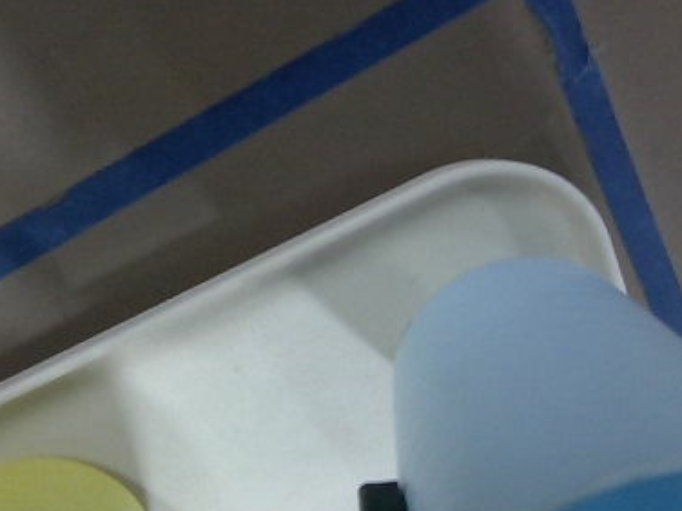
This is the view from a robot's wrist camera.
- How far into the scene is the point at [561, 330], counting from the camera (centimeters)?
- 15.8 centimeters
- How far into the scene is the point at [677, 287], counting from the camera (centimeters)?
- 22.8 centimeters
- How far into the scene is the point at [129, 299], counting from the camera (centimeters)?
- 19.7 centimeters
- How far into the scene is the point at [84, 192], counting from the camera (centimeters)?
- 18.5 centimeters
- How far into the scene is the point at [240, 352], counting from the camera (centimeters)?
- 20.5 centimeters
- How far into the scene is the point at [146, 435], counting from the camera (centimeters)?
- 20.8 centimeters
